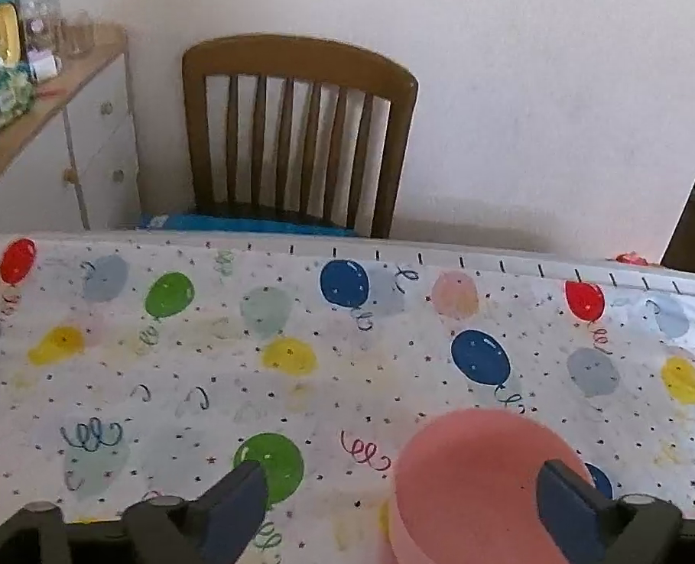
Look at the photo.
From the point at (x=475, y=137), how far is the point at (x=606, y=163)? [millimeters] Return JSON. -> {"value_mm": 319}
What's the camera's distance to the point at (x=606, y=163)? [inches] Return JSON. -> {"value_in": 46.8}
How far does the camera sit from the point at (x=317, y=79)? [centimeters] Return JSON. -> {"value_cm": 100.5}
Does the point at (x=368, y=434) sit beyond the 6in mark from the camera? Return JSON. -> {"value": true}
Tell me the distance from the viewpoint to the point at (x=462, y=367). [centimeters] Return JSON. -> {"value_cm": 41.5}
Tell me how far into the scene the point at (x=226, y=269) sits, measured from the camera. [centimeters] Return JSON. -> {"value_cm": 46.5}
